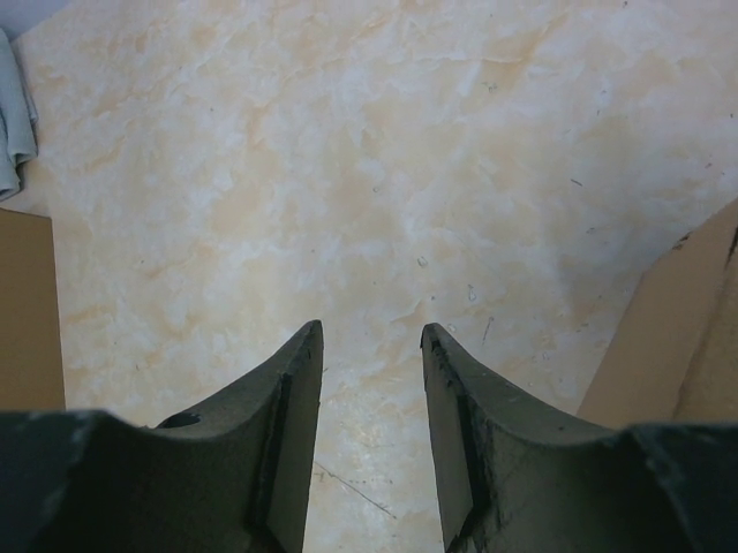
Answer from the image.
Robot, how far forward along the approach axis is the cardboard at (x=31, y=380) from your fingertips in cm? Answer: 9.8 centimetres
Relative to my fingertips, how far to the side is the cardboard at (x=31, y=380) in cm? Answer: 30.3 centimetres to the left
